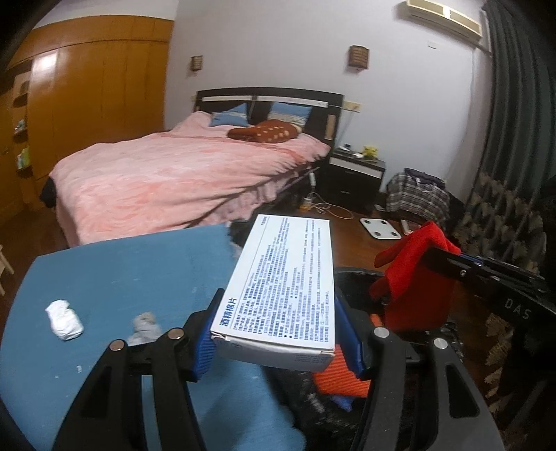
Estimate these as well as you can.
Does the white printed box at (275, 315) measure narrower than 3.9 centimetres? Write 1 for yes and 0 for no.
0
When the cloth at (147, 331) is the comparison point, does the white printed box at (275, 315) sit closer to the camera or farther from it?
closer
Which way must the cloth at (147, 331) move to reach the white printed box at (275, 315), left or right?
right
